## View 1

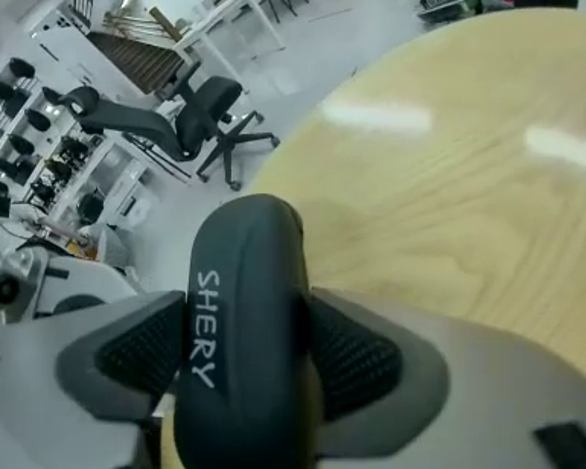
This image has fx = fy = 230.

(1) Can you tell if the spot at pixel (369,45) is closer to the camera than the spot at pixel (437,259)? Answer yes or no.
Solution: no
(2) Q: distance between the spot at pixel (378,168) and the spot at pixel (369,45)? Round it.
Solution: 1.8m
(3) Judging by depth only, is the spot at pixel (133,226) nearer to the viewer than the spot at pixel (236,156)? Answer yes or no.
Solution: no
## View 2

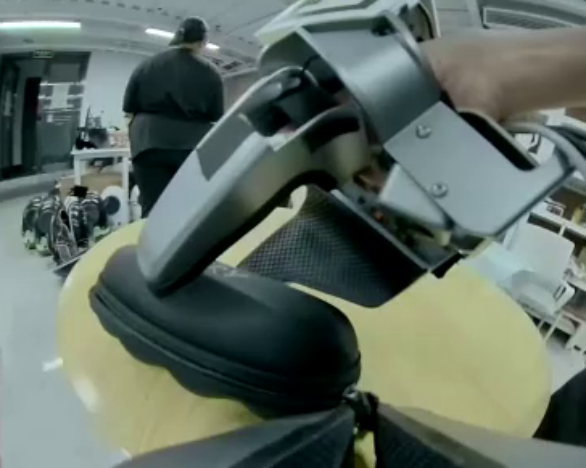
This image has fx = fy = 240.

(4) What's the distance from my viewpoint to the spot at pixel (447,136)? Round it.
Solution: 0.1m
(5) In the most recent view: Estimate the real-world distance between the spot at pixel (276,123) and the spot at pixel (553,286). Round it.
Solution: 2.1m
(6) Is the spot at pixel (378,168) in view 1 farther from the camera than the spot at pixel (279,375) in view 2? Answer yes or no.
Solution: yes
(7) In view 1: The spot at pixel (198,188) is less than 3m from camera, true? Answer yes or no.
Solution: yes
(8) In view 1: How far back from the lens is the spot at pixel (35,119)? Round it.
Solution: 1.0m
